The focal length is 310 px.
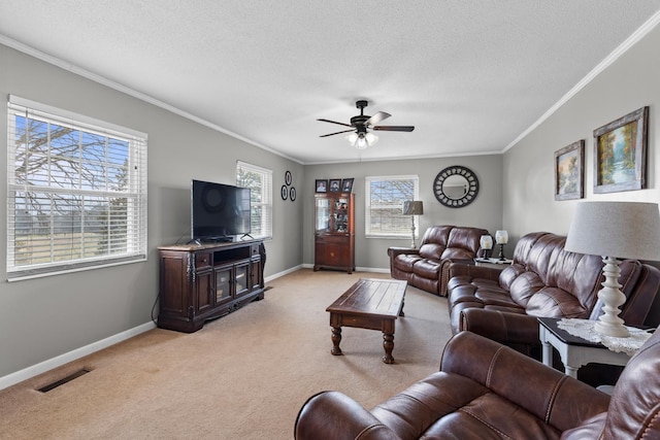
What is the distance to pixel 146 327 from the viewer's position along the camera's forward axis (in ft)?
10.8

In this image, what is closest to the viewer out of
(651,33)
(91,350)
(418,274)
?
(651,33)

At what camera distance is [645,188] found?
206 centimetres

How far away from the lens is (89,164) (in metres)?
2.79

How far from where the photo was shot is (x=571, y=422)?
3.63 feet

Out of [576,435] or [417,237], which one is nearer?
[576,435]

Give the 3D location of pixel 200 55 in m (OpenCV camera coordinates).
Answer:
(-1.00, -1.27, 2.40)

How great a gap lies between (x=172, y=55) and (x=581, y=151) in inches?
143

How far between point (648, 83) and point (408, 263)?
3670 mm

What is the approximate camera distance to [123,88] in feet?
9.83

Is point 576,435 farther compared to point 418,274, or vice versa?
point 418,274

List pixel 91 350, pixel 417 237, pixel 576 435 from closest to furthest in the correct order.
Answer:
1. pixel 576 435
2. pixel 91 350
3. pixel 417 237

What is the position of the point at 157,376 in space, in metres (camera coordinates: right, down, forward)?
(-1.31, 1.19, 2.36)

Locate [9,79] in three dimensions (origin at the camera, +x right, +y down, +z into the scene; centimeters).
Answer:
(-231, -101, 225)

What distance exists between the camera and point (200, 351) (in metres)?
2.79

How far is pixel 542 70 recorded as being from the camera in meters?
2.61

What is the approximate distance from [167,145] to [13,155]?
1405 millimetres

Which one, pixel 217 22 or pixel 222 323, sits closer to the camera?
pixel 217 22

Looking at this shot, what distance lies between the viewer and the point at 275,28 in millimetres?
2059

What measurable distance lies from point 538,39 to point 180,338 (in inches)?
154

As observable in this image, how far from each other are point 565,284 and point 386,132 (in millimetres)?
2979

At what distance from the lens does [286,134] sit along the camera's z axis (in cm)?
469

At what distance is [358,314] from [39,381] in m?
2.43
